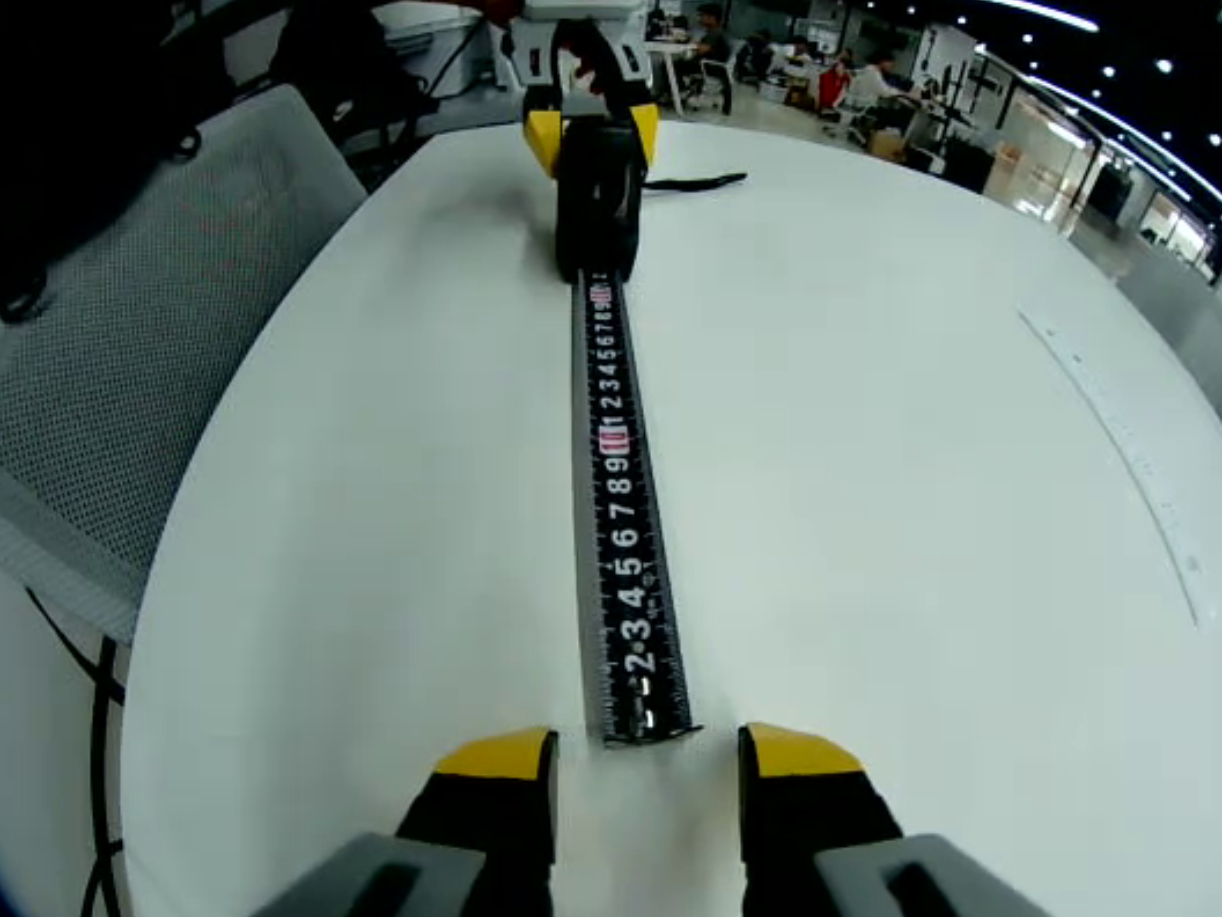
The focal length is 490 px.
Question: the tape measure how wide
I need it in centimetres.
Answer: Around 2.6 cm

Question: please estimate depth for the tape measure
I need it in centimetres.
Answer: Around 13.2 cm

